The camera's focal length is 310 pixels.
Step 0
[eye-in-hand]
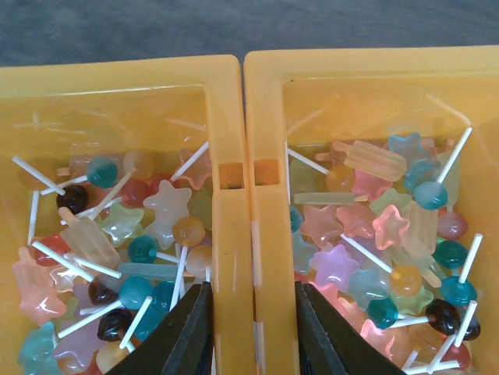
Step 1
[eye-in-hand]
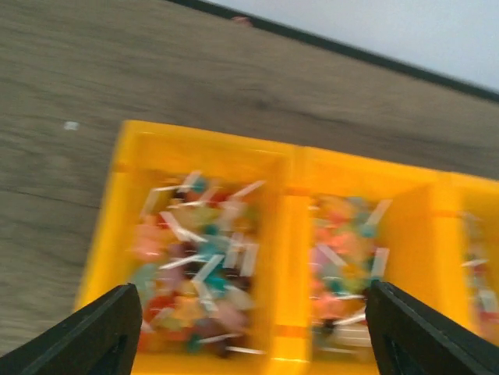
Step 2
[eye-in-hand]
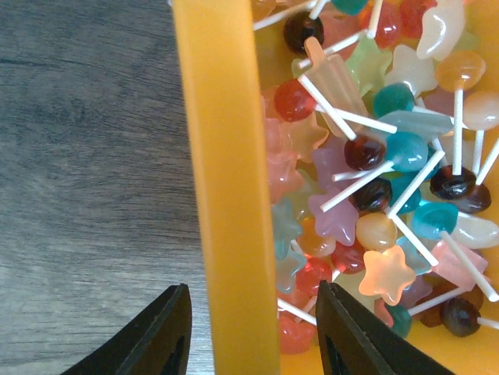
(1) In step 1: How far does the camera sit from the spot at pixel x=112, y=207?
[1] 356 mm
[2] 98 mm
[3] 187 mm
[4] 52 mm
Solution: [3] 187 mm
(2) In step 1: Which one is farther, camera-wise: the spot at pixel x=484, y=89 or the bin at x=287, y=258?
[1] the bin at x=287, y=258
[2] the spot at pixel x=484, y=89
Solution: [2] the spot at pixel x=484, y=89
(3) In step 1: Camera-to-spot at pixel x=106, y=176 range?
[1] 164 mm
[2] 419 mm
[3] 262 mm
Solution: [3] 262 mm
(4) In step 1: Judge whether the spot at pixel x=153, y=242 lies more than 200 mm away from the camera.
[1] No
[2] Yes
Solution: [2] Yes
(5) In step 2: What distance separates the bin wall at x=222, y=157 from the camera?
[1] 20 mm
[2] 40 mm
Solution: [2] 40 mm
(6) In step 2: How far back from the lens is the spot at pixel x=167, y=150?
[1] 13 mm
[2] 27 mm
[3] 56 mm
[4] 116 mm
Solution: [4] 116 mm
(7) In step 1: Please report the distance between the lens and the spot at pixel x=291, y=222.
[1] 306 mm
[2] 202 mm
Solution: [2] 202 mm
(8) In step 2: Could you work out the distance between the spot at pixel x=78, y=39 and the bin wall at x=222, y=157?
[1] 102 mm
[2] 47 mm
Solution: [1] 102 mm
